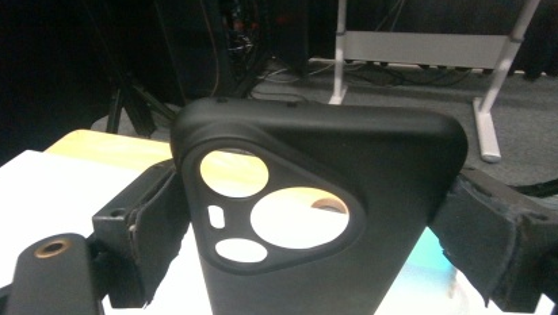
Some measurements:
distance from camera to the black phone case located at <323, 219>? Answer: ~1.2 ft.
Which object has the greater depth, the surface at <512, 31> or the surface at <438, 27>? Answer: The surface at <438, 27>.
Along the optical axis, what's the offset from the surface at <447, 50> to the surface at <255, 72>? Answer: ~1.8 ft.
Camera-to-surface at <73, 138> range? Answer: ~1.9 ft.
